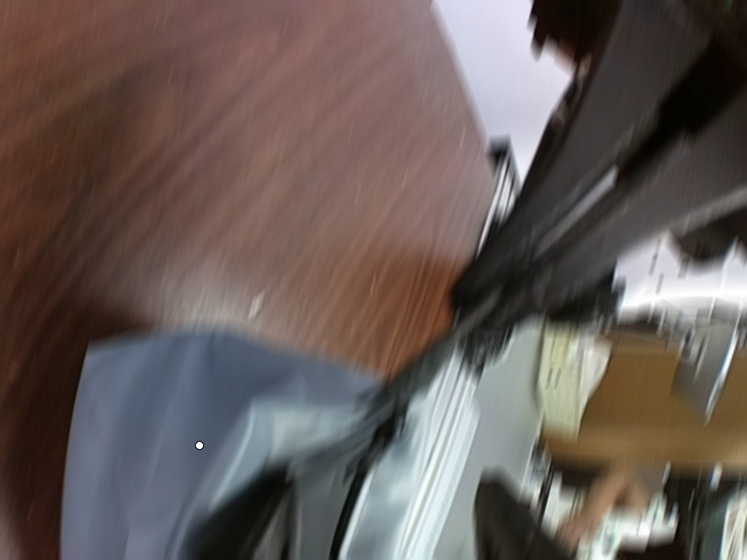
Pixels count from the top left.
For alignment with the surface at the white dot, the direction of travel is left.
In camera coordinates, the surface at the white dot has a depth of 7.4 centimetres.
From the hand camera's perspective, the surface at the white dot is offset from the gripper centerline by 2.6 centimetres up.
